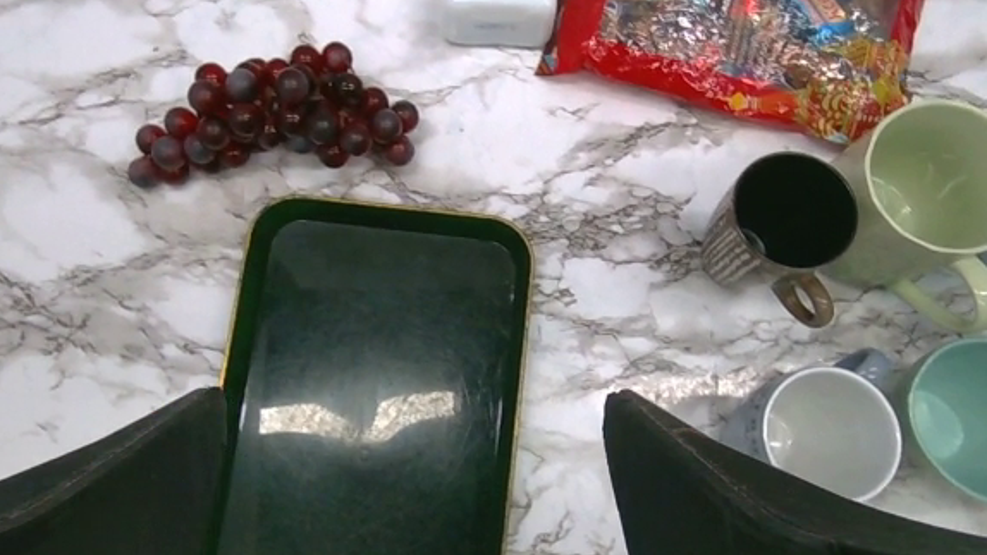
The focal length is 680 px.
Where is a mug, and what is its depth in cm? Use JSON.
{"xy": [786, 219], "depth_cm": 40.0}
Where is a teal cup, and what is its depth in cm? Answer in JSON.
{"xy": [943, 390], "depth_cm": 40.5}
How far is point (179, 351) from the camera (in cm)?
43.7
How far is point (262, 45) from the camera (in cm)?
47.8
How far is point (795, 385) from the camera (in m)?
0.363
